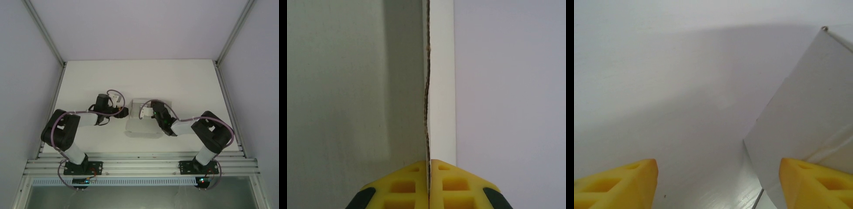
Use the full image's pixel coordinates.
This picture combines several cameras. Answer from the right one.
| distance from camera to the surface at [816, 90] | 78 mm. |
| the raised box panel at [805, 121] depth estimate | 84 mm. |
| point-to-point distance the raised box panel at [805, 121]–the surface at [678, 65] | 101 mm. |
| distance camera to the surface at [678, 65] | 140 mm. |
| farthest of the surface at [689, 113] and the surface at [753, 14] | The surface at [753, 14]. |
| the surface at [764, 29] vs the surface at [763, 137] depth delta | 94 mm. |
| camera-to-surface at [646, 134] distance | 113 mm. |
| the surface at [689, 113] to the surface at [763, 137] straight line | 57 mm. |
